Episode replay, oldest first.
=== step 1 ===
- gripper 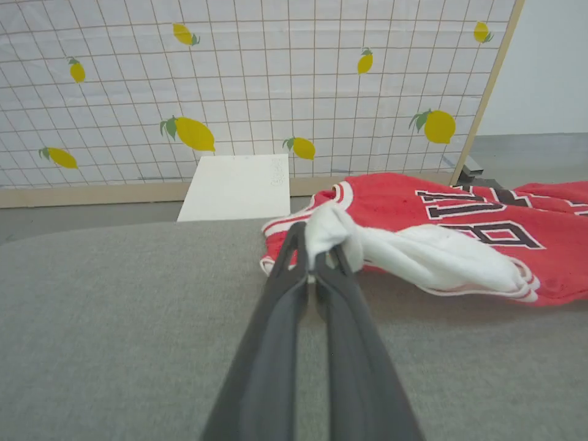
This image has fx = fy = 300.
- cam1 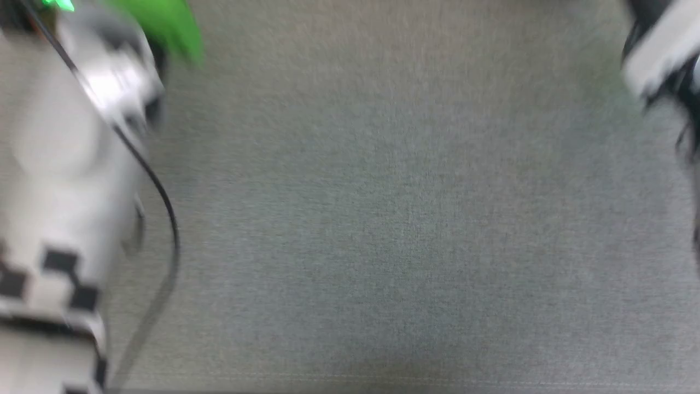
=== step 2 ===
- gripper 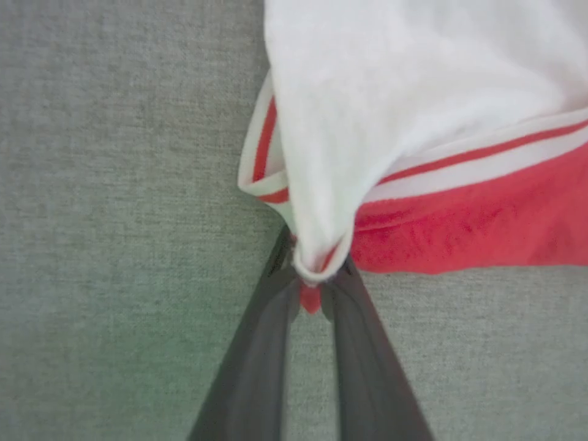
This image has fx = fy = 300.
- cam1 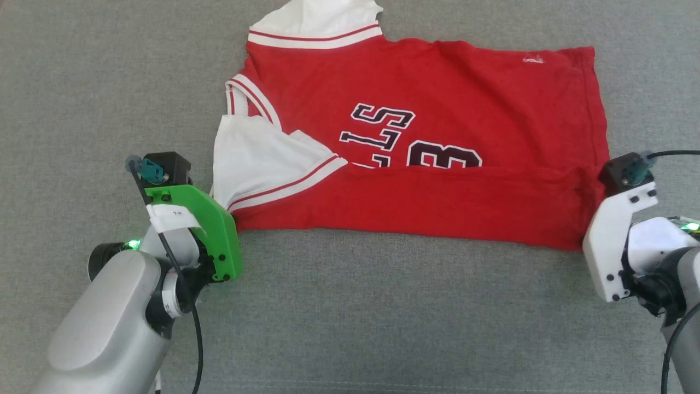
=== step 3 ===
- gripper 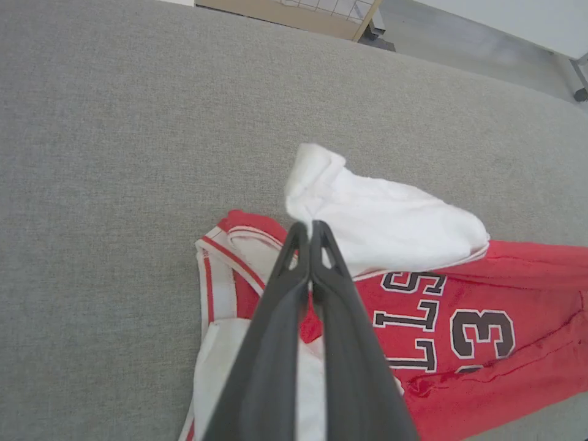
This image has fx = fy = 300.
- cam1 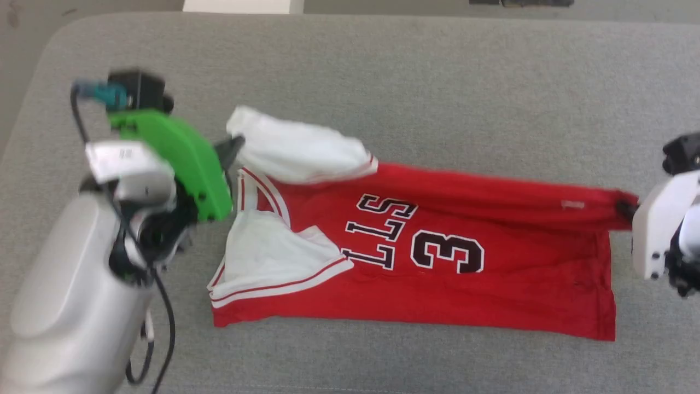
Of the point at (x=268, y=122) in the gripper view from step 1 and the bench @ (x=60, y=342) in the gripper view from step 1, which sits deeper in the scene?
It would be the point at (x=268, y=122) in the gripper view from step 1.

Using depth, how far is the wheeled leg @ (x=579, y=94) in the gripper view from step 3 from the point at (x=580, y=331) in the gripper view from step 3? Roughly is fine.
Around 63 in.

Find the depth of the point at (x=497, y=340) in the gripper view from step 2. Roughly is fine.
The camera is 5 in from the point at (x=497, y=340) in the gripper view from step 2.

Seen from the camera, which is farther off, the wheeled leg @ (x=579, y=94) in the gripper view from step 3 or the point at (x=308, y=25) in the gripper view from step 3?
The wheeled leg @ (x=579, y=94) in the gripper view from step 3 is the more distant one.

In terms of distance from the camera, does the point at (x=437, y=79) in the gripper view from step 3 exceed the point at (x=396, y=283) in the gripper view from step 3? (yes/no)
Yes

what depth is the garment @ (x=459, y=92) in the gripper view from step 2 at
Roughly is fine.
Roughly 4 in from the viewpoint.

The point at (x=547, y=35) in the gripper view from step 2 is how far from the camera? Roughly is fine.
Somewhere near 4 in.

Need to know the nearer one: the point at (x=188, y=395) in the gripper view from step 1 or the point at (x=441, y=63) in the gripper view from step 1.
The point at (x=188, y=395) in the gripper view from step 1 is closest.

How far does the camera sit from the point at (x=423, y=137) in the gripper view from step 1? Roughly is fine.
About 29 in.

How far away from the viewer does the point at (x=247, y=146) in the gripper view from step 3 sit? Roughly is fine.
Its depth is about 10 in.

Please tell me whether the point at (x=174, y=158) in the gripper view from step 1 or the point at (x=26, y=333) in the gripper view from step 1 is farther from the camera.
The point at (x=174, y=158) in the gripper view from step 1 sits farther back.

